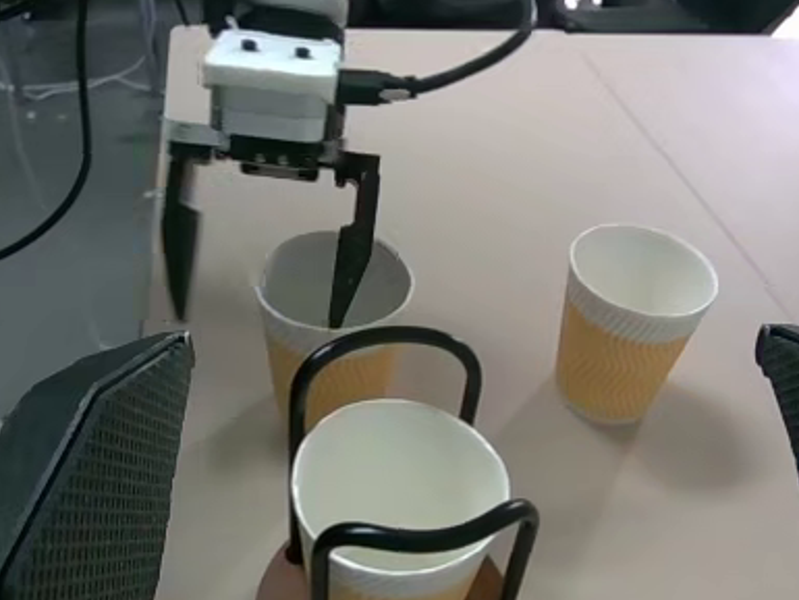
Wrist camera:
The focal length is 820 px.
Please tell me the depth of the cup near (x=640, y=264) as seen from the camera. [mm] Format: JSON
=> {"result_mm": 429}
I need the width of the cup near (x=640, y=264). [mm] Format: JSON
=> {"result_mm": 60}
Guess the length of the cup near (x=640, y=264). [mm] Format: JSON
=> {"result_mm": 101}
